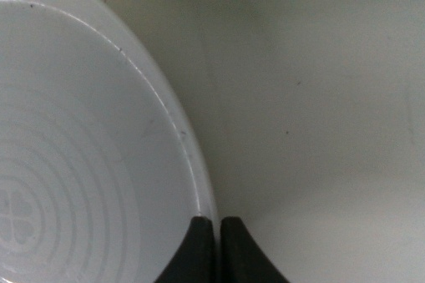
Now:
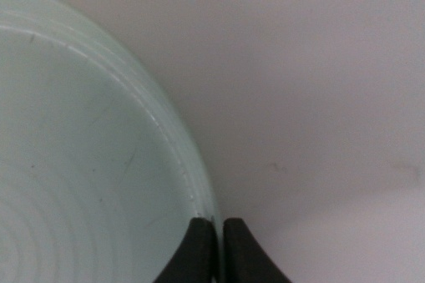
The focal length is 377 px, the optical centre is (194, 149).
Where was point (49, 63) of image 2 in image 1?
out of view
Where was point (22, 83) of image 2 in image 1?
out of view
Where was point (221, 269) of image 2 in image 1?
on the gripper
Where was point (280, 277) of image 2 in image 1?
on the gripper
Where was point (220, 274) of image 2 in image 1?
on the gripper
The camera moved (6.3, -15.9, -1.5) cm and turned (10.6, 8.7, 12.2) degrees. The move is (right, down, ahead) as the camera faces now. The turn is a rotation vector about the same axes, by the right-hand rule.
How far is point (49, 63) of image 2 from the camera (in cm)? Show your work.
Same point in image 1: out of view, so can't triangulate
Depth ≈ 12.8 cm
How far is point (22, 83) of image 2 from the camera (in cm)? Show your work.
Same point in image 1: out of view, so can't triangulate
Depth ≈ 13.0 cm
